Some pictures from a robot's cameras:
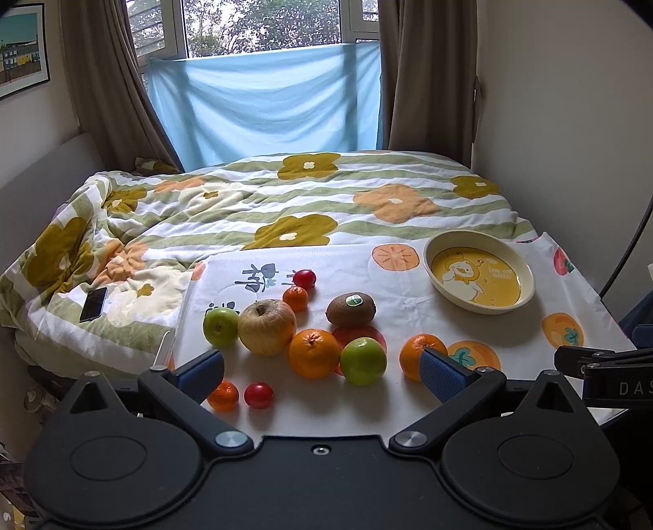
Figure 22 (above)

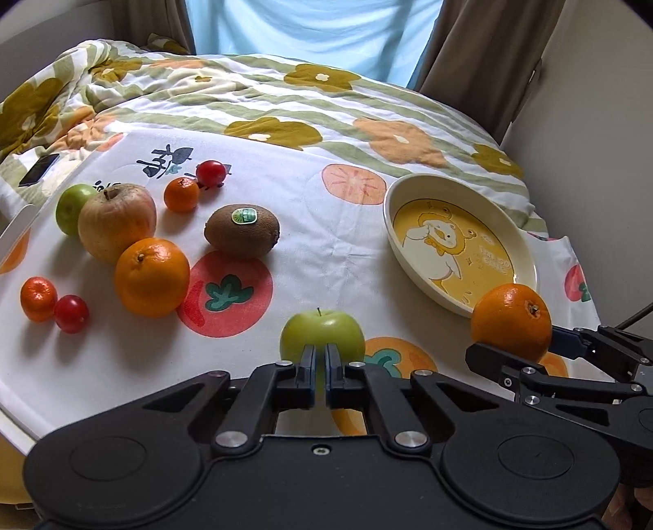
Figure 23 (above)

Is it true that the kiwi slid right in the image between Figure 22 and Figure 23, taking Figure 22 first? No.
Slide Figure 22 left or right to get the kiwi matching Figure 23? Left.
